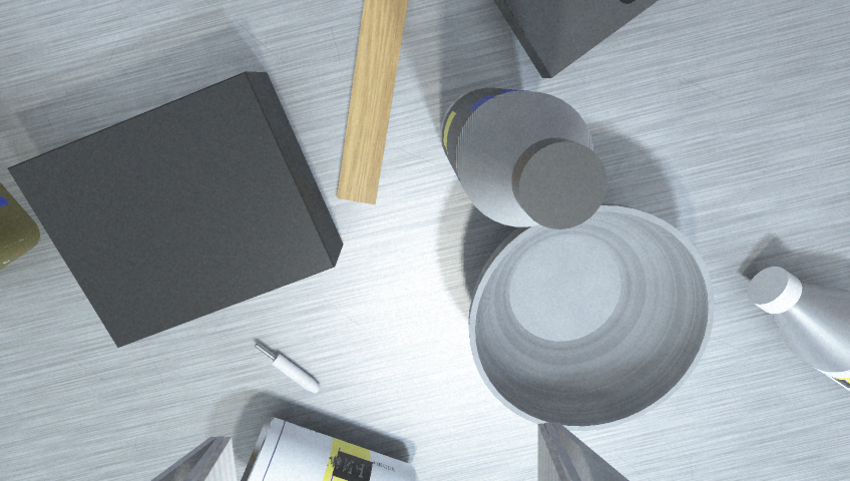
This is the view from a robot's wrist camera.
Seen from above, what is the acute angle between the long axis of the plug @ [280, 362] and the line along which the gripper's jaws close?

Approximately 45 degrees

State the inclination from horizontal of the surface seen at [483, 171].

Approximately 66 degrees

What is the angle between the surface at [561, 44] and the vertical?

Approximately 90 degrees

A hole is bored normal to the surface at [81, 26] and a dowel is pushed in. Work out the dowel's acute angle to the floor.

Approximately 90 degrees

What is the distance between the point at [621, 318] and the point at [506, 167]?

Approximately 23.3 cm

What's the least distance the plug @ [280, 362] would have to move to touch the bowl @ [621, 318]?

Approximately 13.0 cm

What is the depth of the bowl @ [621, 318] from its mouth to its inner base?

Approximately 5.8 cm

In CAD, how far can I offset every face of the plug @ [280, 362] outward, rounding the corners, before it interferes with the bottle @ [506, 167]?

Approximately 18.9 cm

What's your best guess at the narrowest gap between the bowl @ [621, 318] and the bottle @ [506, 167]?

Approximately 2.1 cm

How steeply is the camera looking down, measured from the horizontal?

Approximately 73 degrees

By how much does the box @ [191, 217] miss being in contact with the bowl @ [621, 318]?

Approximately 8.7 cm

